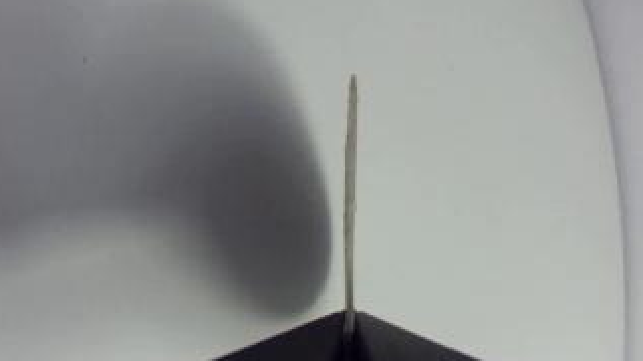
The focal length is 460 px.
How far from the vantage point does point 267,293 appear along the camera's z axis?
172 mm

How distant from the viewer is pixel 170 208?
0.493 feet

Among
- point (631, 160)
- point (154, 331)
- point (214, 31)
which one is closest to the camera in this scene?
point (154, 331)

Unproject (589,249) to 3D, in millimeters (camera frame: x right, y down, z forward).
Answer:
(288, 72, 431)

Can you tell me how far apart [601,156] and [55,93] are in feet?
1.890

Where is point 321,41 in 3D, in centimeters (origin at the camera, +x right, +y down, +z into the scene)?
(-0.1, -6.4, 20.4)

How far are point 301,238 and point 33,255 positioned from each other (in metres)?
0.104

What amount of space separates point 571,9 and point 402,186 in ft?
1.471

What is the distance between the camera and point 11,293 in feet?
0.365

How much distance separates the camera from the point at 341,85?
210 millimetres

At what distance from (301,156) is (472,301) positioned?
150mm

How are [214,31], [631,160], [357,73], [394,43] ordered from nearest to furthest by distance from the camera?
[214,31] → [357,73] → [394,43] → [631,160]

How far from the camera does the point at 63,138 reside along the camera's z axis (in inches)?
5.04

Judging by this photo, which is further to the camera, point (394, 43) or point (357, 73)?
point (394, 43)

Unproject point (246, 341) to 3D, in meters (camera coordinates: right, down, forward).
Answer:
(-0.029, 0.060, 0.163)

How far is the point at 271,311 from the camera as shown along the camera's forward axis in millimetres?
172

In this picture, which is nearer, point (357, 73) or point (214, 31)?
point (214, 31)

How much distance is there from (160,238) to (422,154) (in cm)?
15.0

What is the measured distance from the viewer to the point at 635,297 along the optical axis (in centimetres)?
54.1

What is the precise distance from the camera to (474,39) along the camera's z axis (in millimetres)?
300

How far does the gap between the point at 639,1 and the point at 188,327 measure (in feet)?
2.204

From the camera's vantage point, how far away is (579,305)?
40.2cm

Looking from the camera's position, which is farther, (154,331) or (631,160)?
(631,160)
